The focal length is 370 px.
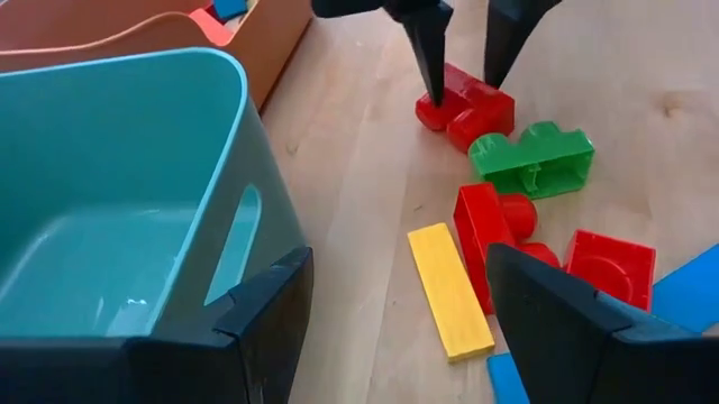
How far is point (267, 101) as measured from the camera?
334 mm

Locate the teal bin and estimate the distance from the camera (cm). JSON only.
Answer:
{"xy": [107, 192], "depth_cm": 27.9}

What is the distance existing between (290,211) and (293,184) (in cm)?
7.4

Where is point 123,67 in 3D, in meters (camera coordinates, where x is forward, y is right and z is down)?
(0.185, -0.123, -0.071)

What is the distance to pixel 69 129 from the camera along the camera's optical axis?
8.99 inches

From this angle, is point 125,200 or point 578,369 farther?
point 125,200

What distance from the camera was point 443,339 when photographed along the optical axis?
0.580 feet

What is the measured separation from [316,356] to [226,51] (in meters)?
0.212

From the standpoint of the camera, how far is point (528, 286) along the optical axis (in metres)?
0.082

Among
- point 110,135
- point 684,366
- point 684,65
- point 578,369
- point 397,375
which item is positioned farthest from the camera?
point 684,65

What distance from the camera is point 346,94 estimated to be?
31.6cm

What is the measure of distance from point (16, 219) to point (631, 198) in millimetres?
434

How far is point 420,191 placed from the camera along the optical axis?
0.800 ft

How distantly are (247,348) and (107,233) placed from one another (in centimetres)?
28.5

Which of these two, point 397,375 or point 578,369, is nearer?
point 578,369

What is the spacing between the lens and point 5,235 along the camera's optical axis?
27.8cm

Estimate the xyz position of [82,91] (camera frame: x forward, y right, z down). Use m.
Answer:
(0.202, -0.157, -0.064)

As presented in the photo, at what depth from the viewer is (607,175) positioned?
8.66 inches
